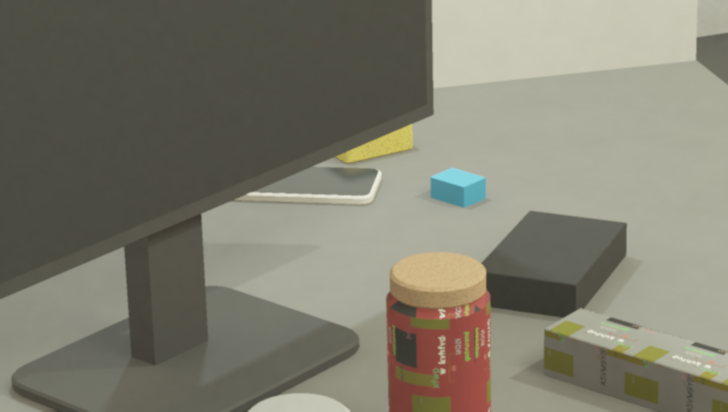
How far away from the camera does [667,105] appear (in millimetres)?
2251

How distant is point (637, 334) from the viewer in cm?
168.3

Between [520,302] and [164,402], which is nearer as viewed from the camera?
[164,402]

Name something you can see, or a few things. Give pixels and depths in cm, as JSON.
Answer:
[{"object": "jar", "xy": [439, 335], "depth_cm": 151.4}, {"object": "box", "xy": [554, 263], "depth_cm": 182.7}]

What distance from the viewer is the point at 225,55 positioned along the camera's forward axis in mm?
1687

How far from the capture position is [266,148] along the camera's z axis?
174.4 cm

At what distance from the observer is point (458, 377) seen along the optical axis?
1528 millimetres

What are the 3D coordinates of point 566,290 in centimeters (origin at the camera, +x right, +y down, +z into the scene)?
(15.3, 6.4, 179.3)

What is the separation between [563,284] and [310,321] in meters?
0.193

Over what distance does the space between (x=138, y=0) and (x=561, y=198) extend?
21.63 inches

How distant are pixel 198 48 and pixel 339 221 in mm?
368

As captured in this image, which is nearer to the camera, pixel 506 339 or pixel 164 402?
pixel 164 402

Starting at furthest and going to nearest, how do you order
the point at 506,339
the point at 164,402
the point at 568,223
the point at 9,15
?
1. the point at 568,223
2. the point at 506,339
3. the point at 164,402
4. the point at 9,15

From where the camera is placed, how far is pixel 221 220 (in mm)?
2006

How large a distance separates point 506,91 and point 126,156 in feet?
2.416

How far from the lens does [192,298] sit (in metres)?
1.733

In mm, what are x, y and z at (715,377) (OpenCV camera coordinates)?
(239, 117, 1615)

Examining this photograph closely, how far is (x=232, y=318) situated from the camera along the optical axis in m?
1.794
